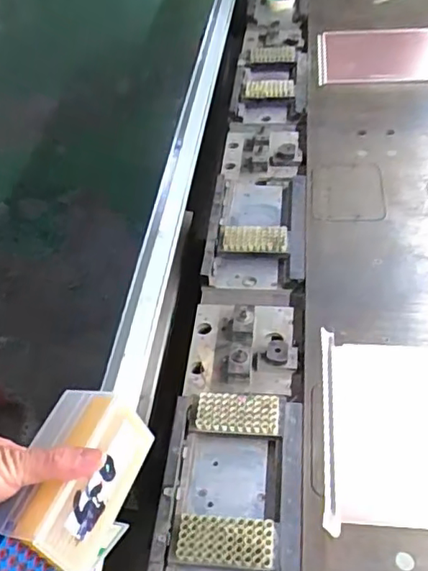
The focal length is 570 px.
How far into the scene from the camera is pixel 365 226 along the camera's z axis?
0.960m

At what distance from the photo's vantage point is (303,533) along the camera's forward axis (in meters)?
0.587

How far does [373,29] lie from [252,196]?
676mm

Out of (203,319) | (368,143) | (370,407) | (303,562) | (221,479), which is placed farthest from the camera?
(368,143)

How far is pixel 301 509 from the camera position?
0.607 meters

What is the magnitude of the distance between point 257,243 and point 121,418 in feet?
1.861

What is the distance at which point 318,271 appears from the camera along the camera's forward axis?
88.6 cm

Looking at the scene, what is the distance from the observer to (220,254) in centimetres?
92.7

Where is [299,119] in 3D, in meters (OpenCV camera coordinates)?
(0.175, -0.333, 1.244)

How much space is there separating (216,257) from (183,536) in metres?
0.469

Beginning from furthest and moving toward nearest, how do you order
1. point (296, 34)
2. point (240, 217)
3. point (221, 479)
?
point (296, 34) > point (240, 217) > point (221, 479)

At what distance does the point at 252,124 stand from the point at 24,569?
42.16 inches

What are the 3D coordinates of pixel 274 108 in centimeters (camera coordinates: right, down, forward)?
(12.7, -36.4, 128.3)

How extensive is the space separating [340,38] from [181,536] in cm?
127.1

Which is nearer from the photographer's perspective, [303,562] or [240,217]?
[303,562]

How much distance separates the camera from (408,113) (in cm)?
119.2

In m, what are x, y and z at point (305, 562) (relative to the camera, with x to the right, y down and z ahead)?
(0.096, 0.291, 0.563)

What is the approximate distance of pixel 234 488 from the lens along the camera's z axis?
0.652 metres

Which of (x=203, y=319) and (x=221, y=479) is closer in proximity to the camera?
(x=221, y=479)

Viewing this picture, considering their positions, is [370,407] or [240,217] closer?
[370,407]

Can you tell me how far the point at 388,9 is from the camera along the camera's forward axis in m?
1.487

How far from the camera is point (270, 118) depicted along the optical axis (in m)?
1.279

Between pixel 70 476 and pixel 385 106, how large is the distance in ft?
3.571
